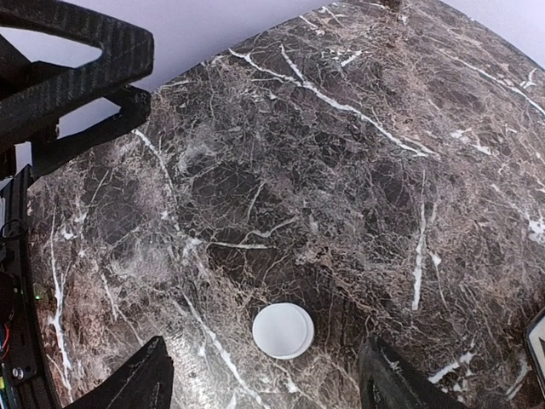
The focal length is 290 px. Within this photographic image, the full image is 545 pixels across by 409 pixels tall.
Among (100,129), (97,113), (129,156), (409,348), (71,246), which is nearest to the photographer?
(100,129)

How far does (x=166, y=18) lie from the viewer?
0.310 m

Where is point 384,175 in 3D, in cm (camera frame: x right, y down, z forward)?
(10.0, -2.5, 22.9)

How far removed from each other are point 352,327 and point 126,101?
20.0 cm

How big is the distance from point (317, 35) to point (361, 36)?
0.189 feet

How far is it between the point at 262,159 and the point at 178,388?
20.5 cm

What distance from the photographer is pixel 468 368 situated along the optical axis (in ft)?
0.492

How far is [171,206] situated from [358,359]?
20.0 cm

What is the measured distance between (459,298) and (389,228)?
0.254 feet

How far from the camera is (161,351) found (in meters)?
0.088

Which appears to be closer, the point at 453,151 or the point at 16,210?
the point at 453,151

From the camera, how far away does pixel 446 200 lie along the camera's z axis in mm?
207

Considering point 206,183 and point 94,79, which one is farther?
point 206,183

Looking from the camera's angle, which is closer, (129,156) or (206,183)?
(206,183)

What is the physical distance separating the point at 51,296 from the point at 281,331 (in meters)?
0.259

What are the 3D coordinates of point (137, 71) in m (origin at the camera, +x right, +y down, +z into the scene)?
(-0.037, -0.039, 0.073)

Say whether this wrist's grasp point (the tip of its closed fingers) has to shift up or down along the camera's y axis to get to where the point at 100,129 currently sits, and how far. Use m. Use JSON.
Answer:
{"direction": "up", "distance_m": 0.092}

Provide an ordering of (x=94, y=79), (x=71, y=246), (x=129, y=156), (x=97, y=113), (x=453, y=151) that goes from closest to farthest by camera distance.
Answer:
(x=94, y=79)
(x=453, y=151)
(x=71, y=246)
(x=129, y=156)
(x=97, y=113)

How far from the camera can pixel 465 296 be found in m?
0.173

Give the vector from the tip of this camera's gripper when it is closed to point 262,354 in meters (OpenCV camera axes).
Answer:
(-0.002, 0.054, 0.095)

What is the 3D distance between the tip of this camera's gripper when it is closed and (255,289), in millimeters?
118

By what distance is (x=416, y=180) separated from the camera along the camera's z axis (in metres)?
0.221

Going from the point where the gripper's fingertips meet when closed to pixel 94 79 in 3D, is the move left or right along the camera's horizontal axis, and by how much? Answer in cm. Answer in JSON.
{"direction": "left", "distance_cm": 4.7}

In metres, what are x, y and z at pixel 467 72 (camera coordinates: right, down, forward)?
(0.237, -0.155, 0.260)

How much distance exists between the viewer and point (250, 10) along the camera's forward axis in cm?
35.6

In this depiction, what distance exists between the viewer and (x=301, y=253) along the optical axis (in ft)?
0.707

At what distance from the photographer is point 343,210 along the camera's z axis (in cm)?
22.4
